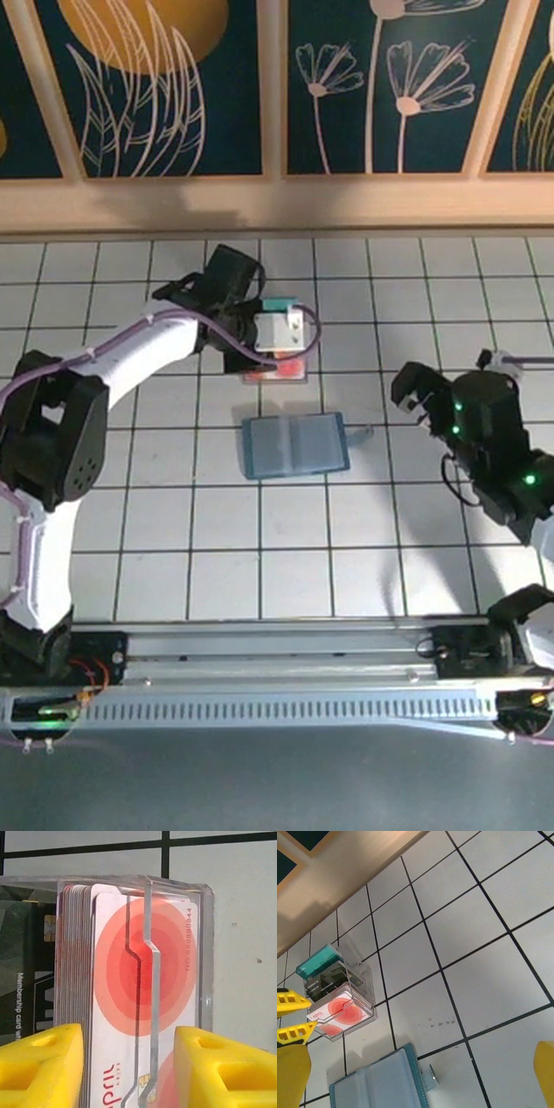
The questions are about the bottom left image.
With 5 centimeters more along my pointing direction, would I still be short of the whitish-pink card seen at (x=107, y=969)?
a: Yes b: No
b
